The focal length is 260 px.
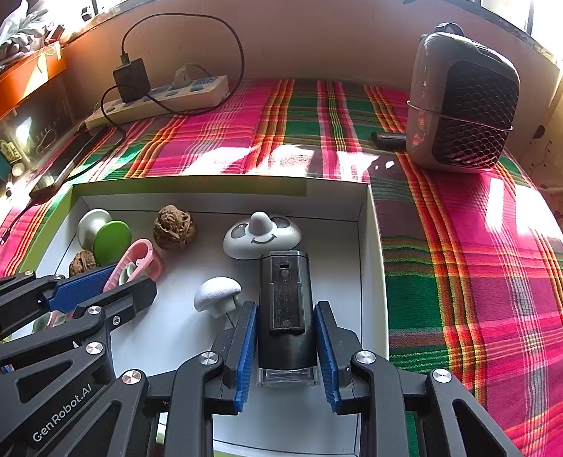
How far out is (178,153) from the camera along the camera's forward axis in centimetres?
23.5

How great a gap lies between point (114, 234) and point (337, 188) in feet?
0.479

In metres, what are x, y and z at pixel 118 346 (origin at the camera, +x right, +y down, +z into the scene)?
(-0.099, 0.069, 0.118)

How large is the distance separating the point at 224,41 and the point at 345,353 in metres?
0.457

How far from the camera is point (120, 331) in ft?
0.407

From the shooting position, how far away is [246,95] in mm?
334

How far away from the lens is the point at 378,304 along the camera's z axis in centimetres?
10.4

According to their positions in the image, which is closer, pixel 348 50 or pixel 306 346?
pixel 306 346

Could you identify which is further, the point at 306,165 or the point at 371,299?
the point at 306,165

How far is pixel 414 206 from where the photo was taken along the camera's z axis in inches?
7.15

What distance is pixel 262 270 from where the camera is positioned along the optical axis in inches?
4.81

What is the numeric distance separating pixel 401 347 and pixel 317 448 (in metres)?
0.068

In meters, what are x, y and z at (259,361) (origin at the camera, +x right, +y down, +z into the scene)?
(-0.009, 0.056, 0.098)

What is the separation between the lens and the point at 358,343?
0.278 ft

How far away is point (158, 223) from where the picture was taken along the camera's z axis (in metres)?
0.142

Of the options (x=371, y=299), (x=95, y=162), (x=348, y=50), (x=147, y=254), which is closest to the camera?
(x=371, y=299)

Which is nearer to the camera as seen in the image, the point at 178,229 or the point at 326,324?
the point at 326,324

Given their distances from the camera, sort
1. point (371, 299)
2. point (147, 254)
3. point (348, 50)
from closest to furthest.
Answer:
point (371, 299), point (147, 254), point (348, 50)

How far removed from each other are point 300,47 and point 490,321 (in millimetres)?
432

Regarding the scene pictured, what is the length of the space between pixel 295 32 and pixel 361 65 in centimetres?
12.1

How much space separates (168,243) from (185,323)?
4.9 centimetres

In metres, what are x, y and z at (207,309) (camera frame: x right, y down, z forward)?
(-0.038, 0.041, 0.121)

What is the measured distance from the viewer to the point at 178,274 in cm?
14.9
